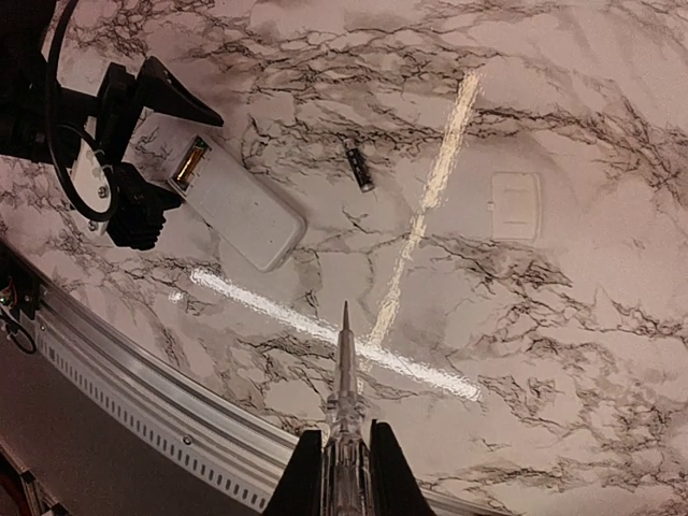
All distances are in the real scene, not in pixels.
pixel column 473, row 82 distance from pixel column 231, row 100:
7.9 inches.
camera-to-pixel column 607, row 454 distance:
9.3 inches.
pixel column 628, row 270–pixel column 419, row 298 distance:
6.7 inches.
pixel column 473, row 82 vs pixel column 231, row 100 farther:
Pixel column 231, row 100.
pixel column 628, row 270 depth from viewpoint:
8.8 inches.
